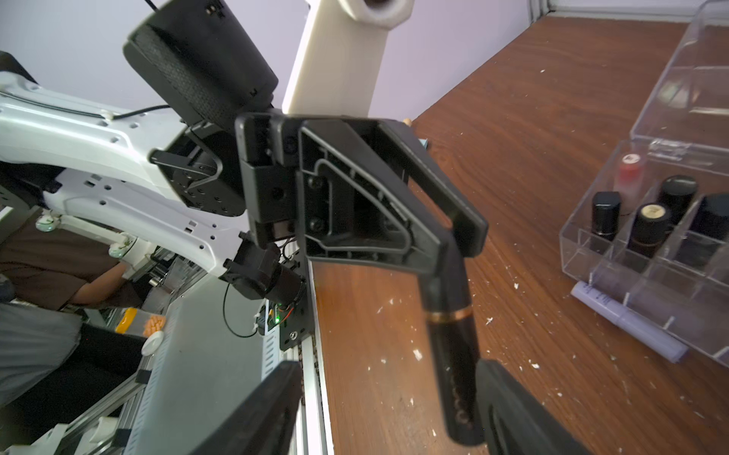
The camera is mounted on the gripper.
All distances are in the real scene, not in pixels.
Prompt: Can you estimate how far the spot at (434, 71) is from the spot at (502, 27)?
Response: about 18.9 cm

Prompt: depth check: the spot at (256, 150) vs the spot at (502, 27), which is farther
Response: the spot at (502, 27)

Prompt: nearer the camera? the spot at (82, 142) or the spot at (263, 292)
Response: the spot at (82, 142)

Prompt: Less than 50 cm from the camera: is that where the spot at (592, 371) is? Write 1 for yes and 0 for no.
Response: 1

